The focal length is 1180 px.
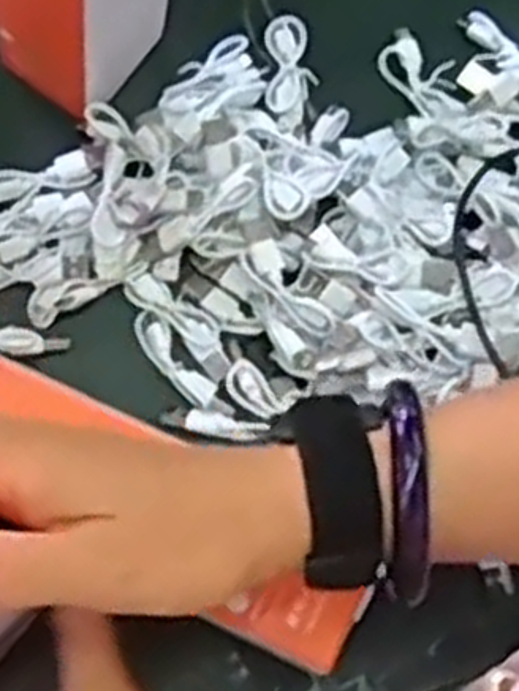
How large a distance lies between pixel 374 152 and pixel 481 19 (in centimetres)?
10.1

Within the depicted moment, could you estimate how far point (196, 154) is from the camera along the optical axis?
55.2 cm

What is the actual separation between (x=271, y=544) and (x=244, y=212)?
22.9 cm

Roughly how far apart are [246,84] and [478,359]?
0.568 ft

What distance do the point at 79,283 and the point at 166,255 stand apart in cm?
4.4

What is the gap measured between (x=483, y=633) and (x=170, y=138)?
0.862 ft

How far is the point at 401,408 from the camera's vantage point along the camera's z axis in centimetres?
37.2

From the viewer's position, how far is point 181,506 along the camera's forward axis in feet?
1.133

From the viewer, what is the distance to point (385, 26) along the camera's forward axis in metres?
0.605

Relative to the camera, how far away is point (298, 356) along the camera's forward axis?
0.538 m

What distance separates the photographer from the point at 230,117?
22.26 inches

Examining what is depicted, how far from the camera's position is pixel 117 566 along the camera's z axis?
1.093 ft

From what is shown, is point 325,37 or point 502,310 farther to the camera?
point 325,37

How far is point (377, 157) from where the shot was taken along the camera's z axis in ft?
1.825

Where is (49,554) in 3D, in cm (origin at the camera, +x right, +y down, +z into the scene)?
(-5.8, 5.8, 32.4)

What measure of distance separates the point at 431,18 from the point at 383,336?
183 mm

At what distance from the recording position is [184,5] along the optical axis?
1.951ft

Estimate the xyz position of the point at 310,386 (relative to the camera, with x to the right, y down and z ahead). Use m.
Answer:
(0.023, 0.019, 0.540)

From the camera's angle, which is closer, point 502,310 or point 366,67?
point 502,310

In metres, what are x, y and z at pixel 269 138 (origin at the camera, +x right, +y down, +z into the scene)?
(0.004, -0.100, 0.566)
